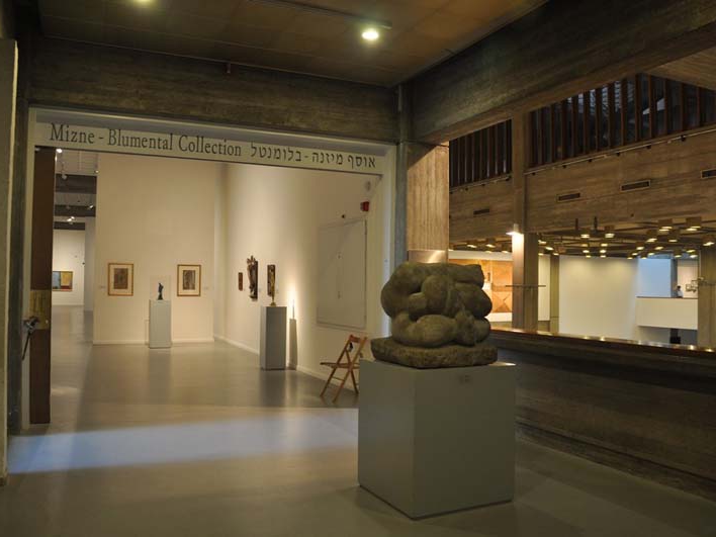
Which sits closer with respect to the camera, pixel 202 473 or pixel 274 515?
pixel 274 515

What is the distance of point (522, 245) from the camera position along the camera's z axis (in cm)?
1242

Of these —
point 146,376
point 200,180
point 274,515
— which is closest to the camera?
point 274,515

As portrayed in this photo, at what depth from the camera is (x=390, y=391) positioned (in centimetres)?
425

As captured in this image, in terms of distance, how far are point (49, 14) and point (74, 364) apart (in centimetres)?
771

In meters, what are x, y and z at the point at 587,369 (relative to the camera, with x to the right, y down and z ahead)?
(1.87, 0.83, 5.33)

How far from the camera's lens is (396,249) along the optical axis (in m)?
7.53

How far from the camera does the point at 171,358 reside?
42.7ft

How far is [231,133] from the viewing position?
6993 millimetres

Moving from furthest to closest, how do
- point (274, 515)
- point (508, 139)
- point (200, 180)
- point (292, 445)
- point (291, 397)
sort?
1. point (200, 180)
2. point (508, 139)
3. point (291, 397)
4. point (292, 445)
5. point (274, 515)

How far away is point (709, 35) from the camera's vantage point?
13.7 ft

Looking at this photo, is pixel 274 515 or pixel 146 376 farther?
pixel 146 376

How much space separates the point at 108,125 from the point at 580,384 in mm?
5084

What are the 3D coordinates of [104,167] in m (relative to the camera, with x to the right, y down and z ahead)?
(-6.17, -2.47, 16.26)

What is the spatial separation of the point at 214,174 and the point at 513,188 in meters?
8.02

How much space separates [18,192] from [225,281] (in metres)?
12.1

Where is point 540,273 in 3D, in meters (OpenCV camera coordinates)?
(4.59, 0.13, 16.47)

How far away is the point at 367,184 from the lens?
885 centimetres

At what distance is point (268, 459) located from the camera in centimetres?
544

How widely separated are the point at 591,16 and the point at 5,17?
4.67 m

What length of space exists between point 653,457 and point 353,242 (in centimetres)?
529

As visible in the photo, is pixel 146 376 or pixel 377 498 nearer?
pixel 377 498

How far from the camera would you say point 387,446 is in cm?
427
